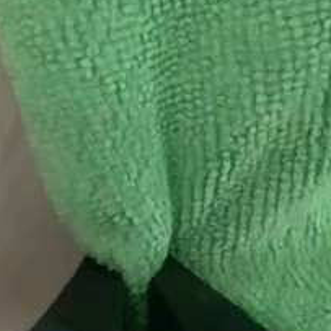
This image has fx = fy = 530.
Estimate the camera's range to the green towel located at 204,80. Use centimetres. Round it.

11 centimeters

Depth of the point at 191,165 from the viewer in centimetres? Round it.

11 centimeters

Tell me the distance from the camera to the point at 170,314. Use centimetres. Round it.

7 centimeters

